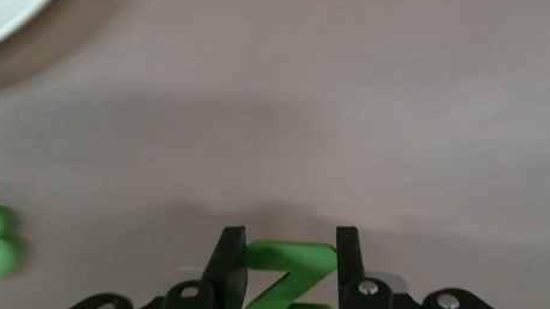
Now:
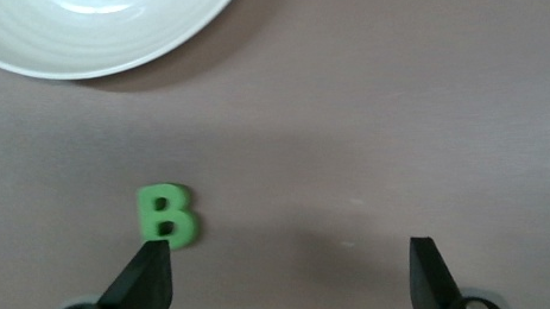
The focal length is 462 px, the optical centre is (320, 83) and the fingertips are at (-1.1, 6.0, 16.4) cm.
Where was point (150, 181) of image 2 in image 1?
out of view
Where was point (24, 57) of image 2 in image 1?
out of view
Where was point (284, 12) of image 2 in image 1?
[129, 8]
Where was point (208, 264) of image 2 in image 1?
[31, 297]
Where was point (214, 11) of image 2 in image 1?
[35, 4]
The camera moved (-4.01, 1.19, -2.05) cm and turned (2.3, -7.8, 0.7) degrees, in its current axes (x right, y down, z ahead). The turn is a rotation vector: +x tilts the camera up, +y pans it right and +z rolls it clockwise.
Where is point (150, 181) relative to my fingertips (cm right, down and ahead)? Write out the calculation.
In image 1: out of view, so can't triangulate
Depth ~ 23.7 cm
Right of the camera = (x - centre x) * depth / focal length = (150 - 320) * 23.7 / 462 = -8.7 cm
Down from the camera = (y - centre y) * depth / focal length = (181 - 83) * 23.7 / 462 = 5.0 cm
From the fingertips = (right, down, depth) - fingertips = (-8.7, 5.0, 23.7) - (-1.1, 6.0, 16.4) = (-7.6, -1.0, 7.3) cm
Between the fingers? no
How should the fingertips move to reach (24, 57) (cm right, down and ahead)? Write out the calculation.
In image 1: out of view, so can't triangulate
Depth ~ 23.1 cm
Right of the camera ~ -15.0 cm
Down from the camera ~ -1.3 cm
From the fingertips = (right, down, depth) - fingertips = (-15.0, -1.3, 23.1) - (-1.1, 6.0, 16.4) = (-13.9, -7.3, 6.7) cm
Between the fingers? no
